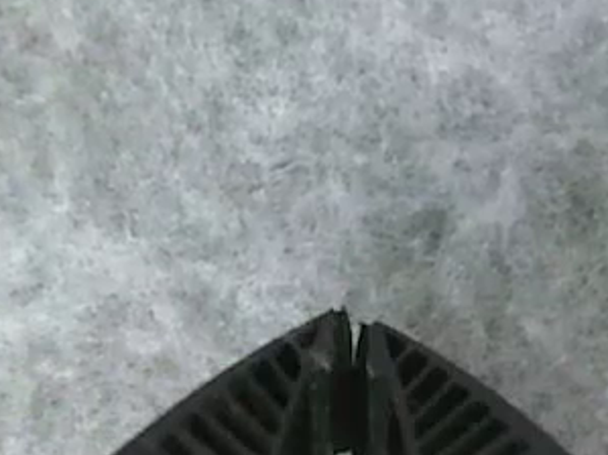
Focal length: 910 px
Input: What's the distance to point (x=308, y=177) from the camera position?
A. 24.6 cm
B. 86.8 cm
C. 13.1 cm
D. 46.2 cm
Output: C. 13.1 cm
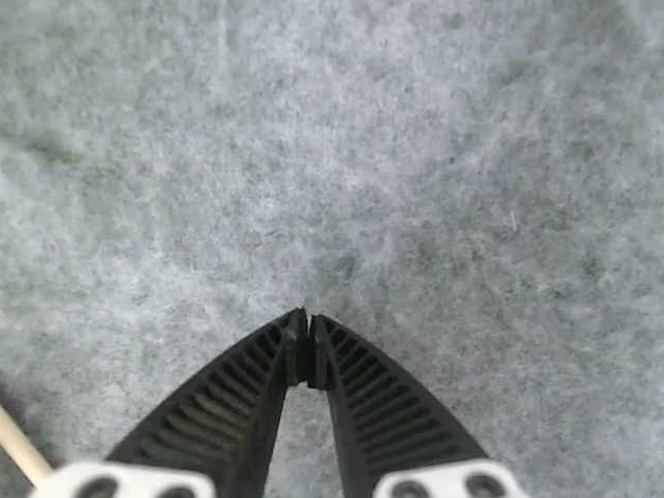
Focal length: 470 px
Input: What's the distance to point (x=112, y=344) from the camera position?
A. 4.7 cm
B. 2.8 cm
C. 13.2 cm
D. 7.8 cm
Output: C. 13.2 cm
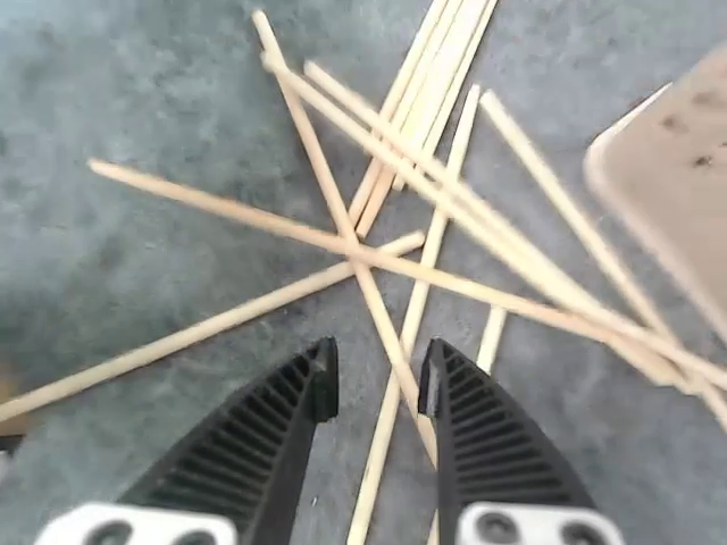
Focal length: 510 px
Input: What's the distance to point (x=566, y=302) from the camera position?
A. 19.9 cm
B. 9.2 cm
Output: A. 19.9 cm
